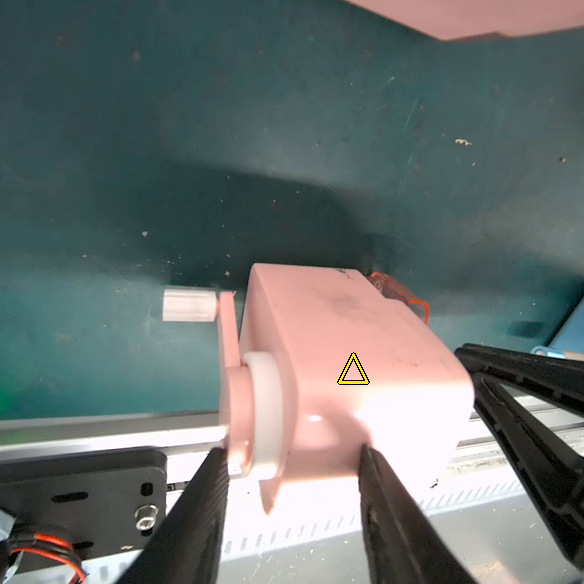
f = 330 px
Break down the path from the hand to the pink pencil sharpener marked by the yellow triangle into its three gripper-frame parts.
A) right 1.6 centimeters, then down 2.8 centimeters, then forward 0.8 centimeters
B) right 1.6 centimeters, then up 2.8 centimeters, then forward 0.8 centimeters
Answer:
B
